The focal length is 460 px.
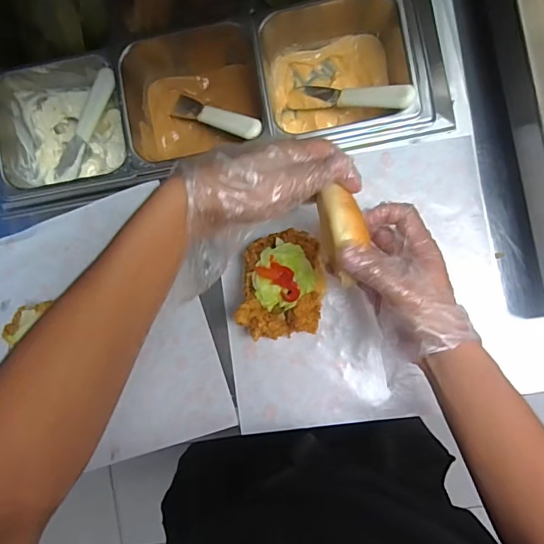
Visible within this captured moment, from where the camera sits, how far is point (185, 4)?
24.86 inches

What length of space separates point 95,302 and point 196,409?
285mm

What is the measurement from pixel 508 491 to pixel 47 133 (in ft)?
2.16

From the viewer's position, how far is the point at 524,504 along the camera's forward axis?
0.34 meters

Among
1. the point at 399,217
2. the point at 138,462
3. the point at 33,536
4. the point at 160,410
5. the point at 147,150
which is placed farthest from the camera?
the point at 138,462

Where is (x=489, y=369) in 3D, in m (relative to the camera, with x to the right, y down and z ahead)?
(0.175, 0.079, 0.373)

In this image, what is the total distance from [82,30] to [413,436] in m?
0.64

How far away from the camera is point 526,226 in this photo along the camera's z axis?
0.50 metres

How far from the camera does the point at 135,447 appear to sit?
53.2 cm

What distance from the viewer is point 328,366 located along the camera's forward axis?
1.727 feet

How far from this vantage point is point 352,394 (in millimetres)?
519

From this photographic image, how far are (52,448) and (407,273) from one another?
0.28m

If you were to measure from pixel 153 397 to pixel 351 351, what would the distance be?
0.776 feet

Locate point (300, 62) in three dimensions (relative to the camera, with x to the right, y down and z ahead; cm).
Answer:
(3.8, -27.5, 61.0)

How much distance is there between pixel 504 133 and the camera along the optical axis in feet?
1.68

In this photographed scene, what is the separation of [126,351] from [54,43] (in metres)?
0.45

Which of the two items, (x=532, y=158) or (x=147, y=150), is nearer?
(x=532, y=158)

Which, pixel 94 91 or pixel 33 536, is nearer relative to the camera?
pixel 33 536

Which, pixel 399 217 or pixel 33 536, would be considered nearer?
pixel 33 536

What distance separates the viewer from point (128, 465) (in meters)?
1.34

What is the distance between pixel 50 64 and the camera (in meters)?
0.55

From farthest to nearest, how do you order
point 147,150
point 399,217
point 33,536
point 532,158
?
point 147,150, point 532,158, point 399,217, point 33,536

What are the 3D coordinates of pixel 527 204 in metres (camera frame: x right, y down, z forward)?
(0.269, -0.070, 0.493)
